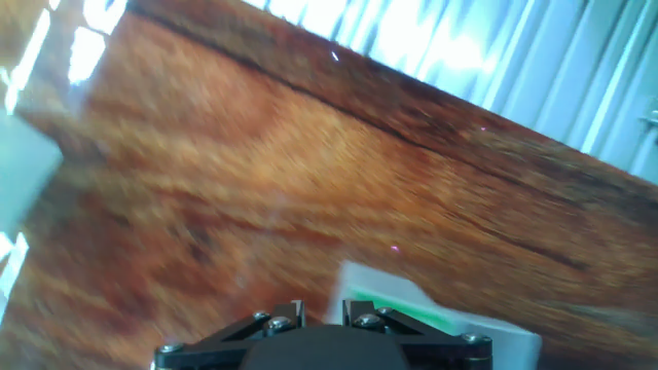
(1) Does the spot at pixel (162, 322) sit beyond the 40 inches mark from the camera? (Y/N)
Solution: N
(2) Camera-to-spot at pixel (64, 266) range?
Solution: 20.2 inches
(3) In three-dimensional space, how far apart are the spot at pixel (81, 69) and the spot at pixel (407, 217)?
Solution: 15.4 inches
